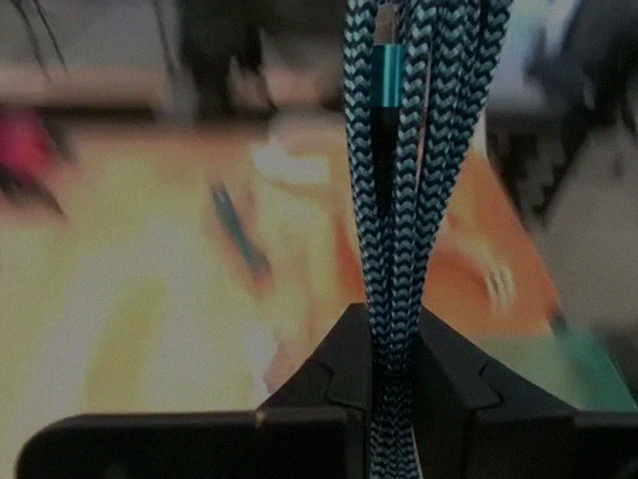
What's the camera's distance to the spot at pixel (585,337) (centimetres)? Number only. 38.0
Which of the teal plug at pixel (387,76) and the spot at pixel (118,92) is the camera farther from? spot at pixel (118,92)
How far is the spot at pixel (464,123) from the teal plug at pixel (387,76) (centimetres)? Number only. 1.5
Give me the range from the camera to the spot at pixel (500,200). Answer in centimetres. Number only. 48.6
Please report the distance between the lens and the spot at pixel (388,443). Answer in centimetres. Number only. 8.8
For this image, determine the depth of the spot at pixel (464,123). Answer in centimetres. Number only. 7.2
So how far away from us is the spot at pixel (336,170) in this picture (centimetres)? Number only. 58.5
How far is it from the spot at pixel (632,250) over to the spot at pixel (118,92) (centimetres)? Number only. 201.0
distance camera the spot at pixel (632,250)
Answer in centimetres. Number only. 177.6
